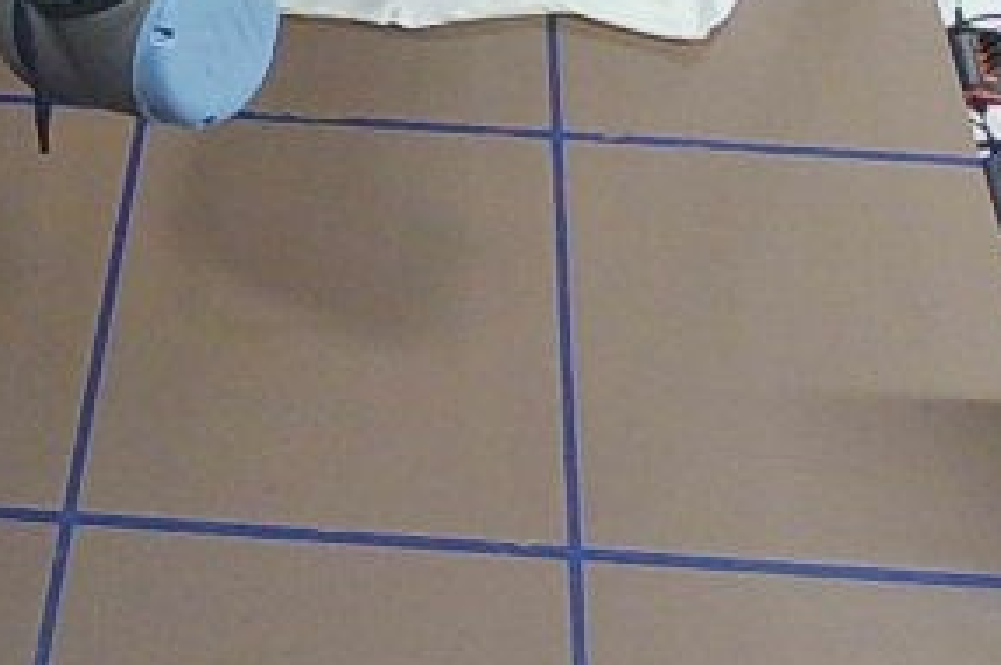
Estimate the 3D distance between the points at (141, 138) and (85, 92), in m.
0.397
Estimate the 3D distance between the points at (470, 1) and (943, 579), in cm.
66.7
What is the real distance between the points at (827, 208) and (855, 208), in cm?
2.5
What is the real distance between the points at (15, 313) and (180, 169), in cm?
20.4
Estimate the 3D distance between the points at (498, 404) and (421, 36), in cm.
40.1
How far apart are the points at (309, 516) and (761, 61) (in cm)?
64.8
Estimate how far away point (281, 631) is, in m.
0.971
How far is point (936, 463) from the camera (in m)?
1.049
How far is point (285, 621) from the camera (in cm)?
97.7
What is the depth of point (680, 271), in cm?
115.2
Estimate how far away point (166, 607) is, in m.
0.982
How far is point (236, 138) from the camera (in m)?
1.233
